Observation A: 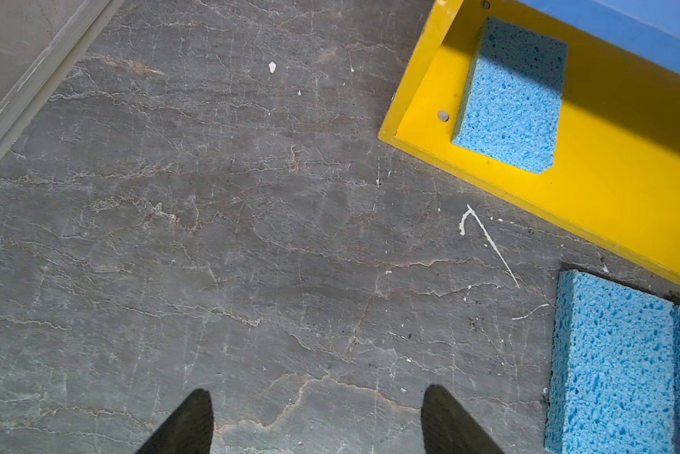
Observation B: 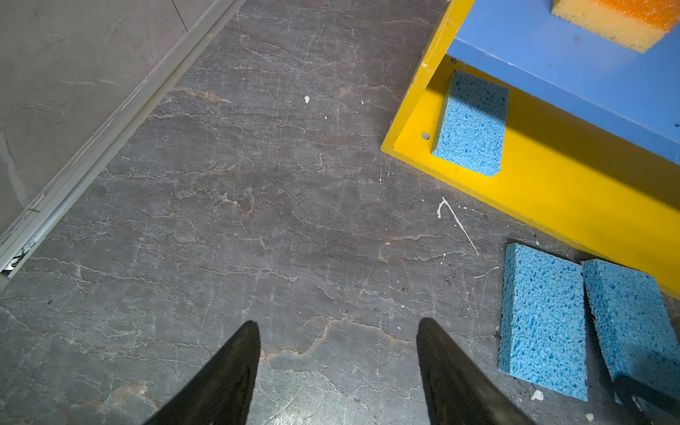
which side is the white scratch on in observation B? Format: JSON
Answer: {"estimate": "right"}
